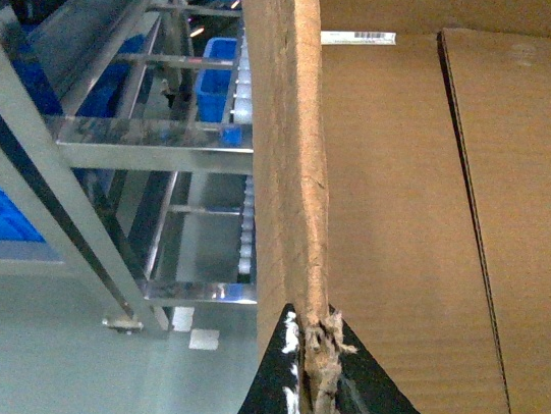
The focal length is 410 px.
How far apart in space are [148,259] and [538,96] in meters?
0.689

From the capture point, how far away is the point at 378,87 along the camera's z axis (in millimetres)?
317

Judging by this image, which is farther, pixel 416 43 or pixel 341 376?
pixel 416 43

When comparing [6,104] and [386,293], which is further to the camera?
[6,104]

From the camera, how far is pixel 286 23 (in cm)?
10.7

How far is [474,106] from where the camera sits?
0.311m

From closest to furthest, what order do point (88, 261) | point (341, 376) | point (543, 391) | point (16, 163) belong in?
point (341, 376)
point (543, 391)
point (16, 163)
point (88, 261)

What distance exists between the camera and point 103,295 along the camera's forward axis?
75.4cm

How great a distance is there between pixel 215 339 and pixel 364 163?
2.521 feet

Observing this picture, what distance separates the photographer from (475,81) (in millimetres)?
318

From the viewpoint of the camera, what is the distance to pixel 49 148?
0.413 m

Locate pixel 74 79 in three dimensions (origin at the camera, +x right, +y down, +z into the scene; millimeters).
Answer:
(-236, -151, 486)

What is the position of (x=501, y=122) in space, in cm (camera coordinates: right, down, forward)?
(16.8, -6.2, 30.9)

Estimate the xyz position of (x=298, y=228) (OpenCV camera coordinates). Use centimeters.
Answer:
(0.5, 0.5, 9.1)

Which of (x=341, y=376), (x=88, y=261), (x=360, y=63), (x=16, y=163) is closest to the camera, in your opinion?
(x=341, y=376)

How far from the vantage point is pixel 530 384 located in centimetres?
25.0

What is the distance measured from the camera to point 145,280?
74.2 centimetres

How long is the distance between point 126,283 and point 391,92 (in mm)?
558

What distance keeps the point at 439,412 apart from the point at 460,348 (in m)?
0.041

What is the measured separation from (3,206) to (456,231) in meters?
0.595

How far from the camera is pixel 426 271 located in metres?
0.271

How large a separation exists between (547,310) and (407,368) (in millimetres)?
104

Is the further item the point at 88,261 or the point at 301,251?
the point at 88,261
